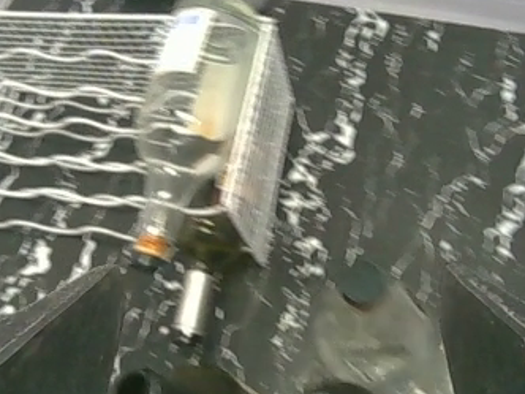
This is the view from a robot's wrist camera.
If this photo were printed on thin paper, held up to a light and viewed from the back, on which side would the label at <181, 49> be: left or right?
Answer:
right
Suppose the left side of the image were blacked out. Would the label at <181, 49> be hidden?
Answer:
yes
